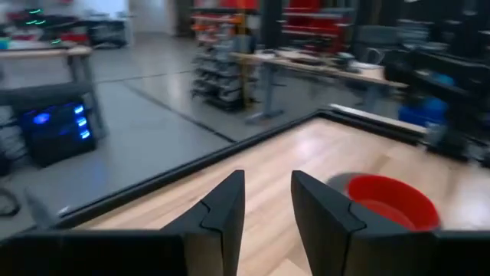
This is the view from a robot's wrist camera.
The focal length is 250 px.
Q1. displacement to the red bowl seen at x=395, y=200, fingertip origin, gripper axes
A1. 21.8 centimetres to the right; 16.2 centimetres down; 23.1 centimetres forward

